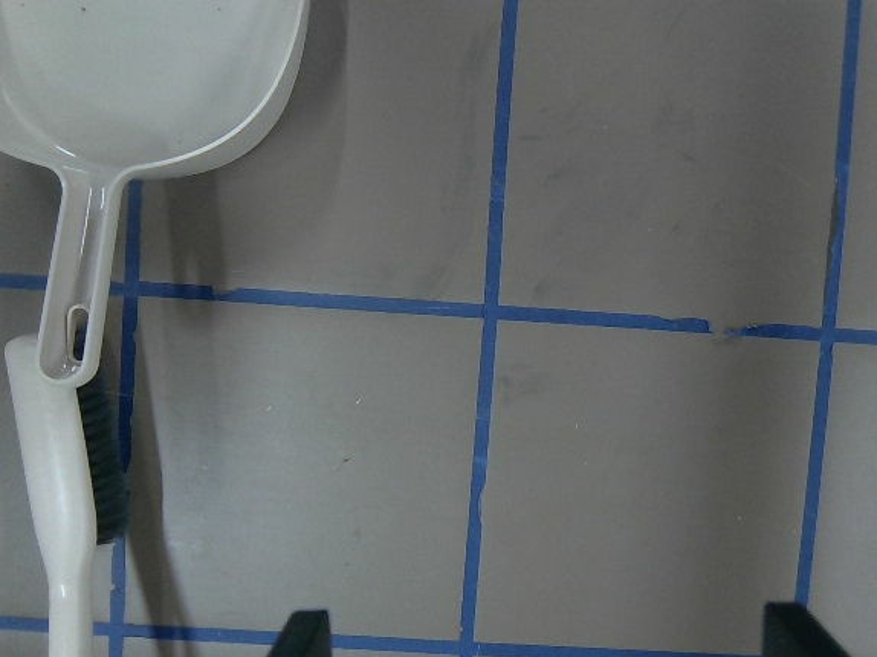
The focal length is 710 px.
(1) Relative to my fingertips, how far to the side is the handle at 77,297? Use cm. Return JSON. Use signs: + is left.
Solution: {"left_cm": 25.2}
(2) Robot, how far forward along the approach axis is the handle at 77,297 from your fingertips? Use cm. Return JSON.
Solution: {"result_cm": 25.1}
